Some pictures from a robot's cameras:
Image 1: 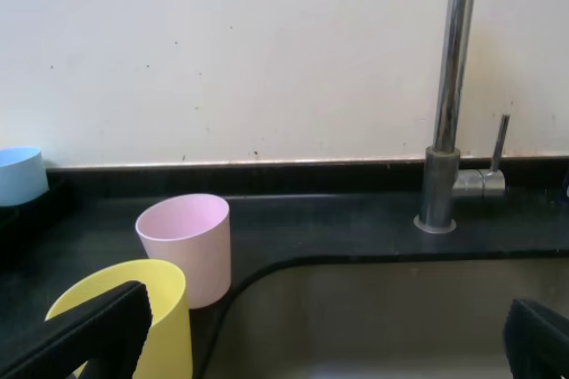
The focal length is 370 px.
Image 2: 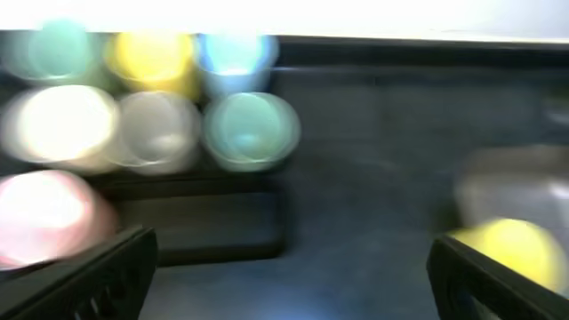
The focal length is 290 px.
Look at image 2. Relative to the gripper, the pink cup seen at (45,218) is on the left.
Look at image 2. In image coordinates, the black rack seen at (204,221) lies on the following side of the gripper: left.
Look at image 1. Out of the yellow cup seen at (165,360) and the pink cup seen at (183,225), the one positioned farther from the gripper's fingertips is the pink cup.
